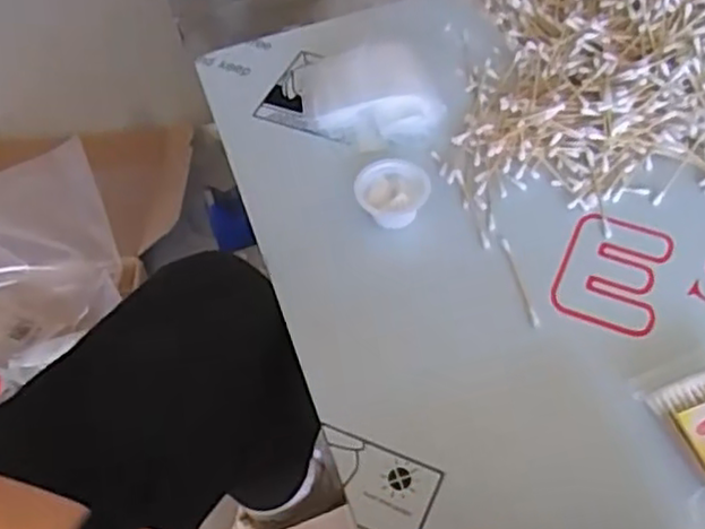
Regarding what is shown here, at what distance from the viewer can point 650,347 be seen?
19.28 inches

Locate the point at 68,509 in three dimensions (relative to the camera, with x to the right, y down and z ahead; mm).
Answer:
(-109, 94, 298)

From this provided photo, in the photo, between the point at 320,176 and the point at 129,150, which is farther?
the point at 129,150

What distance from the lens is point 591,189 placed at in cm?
56.7

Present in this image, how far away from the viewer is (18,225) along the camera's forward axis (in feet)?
3.415

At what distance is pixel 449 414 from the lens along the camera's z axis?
1.657 feet

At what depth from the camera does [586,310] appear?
1.694 ft

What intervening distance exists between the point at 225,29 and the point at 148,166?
1.694 ft

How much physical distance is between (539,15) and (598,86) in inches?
4.70

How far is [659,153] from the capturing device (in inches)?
22.51

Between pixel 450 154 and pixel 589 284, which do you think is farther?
pixel 450 154

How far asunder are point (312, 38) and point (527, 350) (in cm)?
35.4

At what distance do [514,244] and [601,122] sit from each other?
0.403 ft

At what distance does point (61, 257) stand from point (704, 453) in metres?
0.835

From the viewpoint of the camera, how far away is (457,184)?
0.577 m

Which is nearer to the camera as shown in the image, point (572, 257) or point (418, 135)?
point (572, 257)

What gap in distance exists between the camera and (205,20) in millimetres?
754

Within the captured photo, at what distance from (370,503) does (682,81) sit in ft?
1.259

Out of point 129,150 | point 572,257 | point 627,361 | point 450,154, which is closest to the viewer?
point 627,361

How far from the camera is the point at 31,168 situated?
1082 mm

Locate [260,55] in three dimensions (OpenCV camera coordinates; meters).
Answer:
(-0.082, -0.188, 0.690)

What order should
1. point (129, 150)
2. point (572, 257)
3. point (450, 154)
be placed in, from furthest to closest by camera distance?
point (129, 150) > point (450, 154) > point (572, 257)

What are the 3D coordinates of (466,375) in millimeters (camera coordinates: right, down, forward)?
(77, 75, 514)
